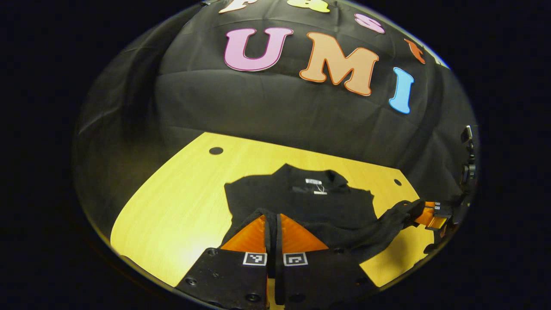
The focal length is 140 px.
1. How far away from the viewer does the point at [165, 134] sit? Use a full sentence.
The depth of the point at [165, 134] is 24 inches.
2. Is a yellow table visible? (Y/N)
Y
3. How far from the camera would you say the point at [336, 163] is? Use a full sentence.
The camera sees the point at [336, 163] at a depth of 19 inches.
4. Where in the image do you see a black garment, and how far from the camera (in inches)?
[301, 203], 11 inches
